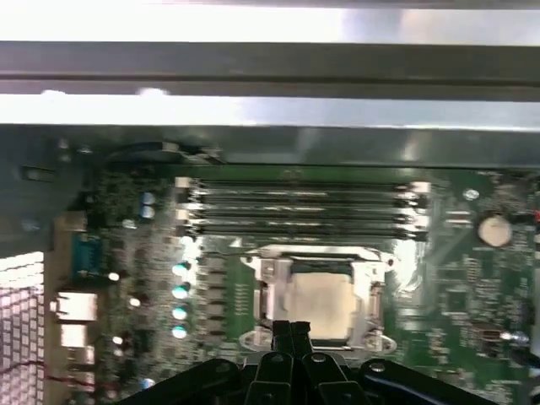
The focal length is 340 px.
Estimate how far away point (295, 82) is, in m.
0.075
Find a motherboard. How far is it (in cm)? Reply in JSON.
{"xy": [406, 265], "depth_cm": 22.2}
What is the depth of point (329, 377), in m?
0.101
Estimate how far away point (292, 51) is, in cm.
7.3
